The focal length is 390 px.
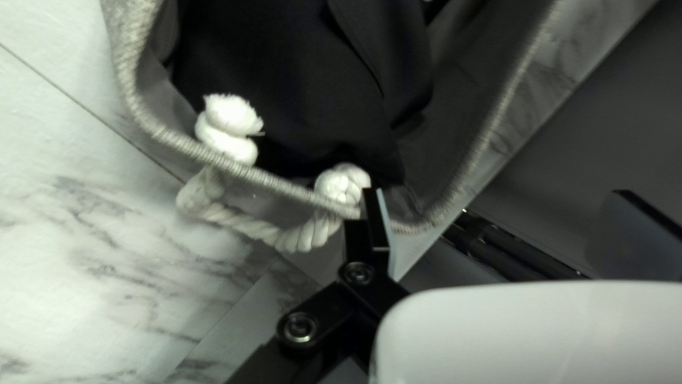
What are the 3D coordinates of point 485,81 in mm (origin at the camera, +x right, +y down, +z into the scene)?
(93, -71, 259)

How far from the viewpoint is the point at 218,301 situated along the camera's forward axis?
0.336 m

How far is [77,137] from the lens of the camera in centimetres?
23.2

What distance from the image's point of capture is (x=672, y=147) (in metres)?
0.411

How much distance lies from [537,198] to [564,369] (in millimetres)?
440

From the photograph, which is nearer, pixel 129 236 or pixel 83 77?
pixel 83 77

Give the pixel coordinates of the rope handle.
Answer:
(276, 236)

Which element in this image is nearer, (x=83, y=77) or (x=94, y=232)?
(x=83, y=77)

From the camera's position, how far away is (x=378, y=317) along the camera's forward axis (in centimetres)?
9.3

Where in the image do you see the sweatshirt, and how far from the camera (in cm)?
(276, 60), 22.2 cm

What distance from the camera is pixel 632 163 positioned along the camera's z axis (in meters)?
0.424

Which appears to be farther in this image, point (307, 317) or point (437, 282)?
point (437, 282)

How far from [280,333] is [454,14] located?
29.6 centimetres

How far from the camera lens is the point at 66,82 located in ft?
0.719

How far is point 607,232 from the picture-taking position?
0.477ft

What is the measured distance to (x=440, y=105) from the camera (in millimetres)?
290

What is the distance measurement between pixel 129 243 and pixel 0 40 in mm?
142

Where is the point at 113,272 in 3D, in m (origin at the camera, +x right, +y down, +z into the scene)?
(-0.166, 0.059, 0.277)

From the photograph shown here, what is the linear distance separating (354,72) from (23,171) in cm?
20.4
